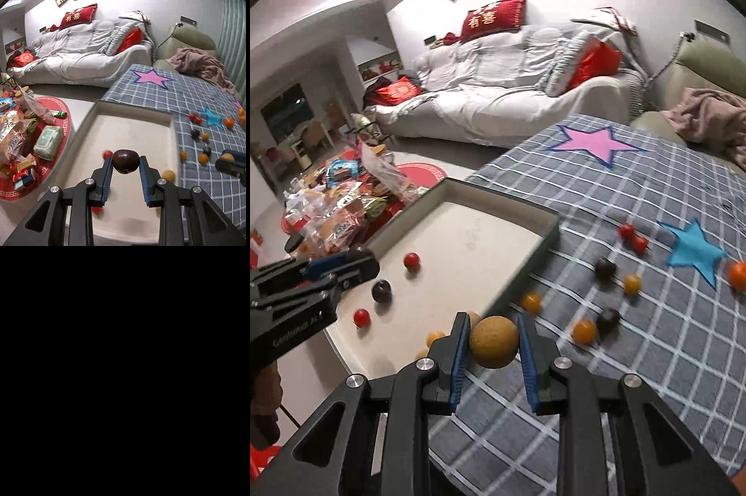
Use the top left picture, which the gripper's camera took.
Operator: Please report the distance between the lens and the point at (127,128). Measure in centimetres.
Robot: 27.7 cm
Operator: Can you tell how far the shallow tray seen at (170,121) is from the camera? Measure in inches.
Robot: 11.3 in
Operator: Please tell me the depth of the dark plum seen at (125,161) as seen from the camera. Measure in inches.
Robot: 4.1 in
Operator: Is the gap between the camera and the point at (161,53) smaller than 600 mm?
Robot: no
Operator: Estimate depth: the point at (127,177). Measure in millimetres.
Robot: 194 mm
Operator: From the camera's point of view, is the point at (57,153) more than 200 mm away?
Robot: yes
